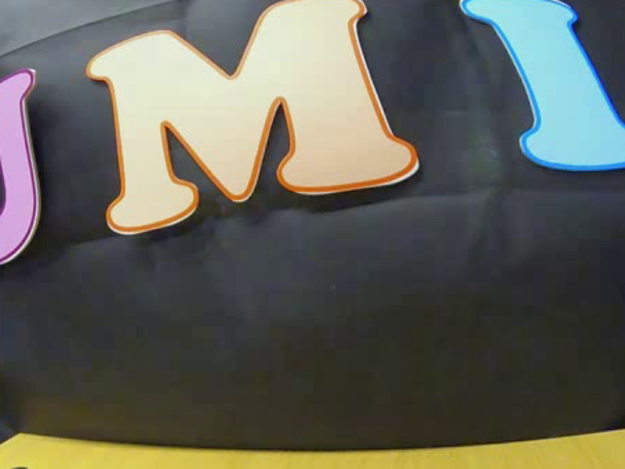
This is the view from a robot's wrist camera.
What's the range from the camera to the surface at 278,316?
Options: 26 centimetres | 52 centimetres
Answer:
52 centimetres
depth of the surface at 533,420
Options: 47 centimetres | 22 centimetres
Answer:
47 centimetres
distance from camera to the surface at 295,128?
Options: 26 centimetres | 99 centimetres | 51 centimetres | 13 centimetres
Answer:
51 centimetres
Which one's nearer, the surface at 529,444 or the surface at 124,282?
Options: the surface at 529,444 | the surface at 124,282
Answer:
the surface at 529,444
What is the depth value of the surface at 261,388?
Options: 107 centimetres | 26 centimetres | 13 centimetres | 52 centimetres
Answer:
52 centimetres
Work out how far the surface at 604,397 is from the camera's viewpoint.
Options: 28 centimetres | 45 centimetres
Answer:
45 centimetres
